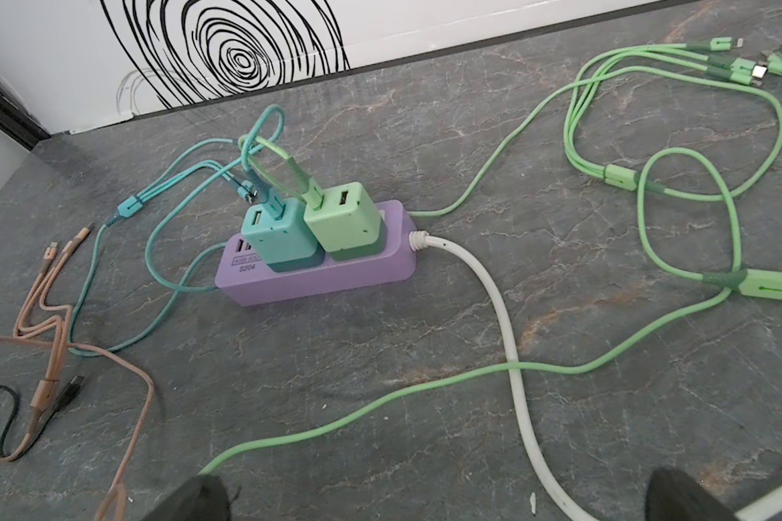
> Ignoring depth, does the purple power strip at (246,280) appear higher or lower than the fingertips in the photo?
higher
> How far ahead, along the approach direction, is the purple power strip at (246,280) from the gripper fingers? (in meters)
0.233 m
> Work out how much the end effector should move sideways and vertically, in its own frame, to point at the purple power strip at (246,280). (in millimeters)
141 mm left, 96 mm down
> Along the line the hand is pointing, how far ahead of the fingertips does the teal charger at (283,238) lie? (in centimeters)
20.8 cm
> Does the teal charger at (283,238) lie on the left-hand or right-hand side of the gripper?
left
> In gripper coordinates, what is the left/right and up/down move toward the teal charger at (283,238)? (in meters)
0.099 m left, 0.049 m down
